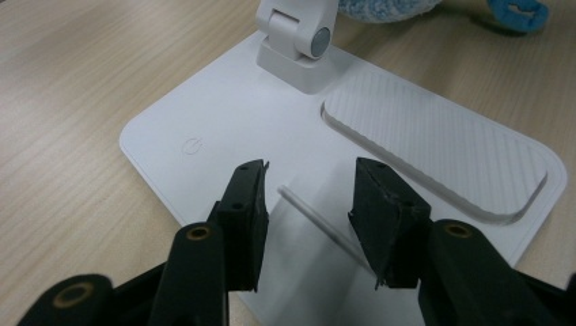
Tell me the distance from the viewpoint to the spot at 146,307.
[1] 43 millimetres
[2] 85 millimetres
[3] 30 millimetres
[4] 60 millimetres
4
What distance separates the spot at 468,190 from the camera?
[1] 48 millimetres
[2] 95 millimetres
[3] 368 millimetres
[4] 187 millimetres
2
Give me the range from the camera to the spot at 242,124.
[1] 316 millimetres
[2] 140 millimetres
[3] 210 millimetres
2
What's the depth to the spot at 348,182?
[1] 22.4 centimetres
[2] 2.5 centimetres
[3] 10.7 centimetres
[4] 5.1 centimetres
3
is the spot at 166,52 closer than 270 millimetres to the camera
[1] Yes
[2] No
1
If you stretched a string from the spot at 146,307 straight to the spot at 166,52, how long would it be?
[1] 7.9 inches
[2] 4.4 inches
1
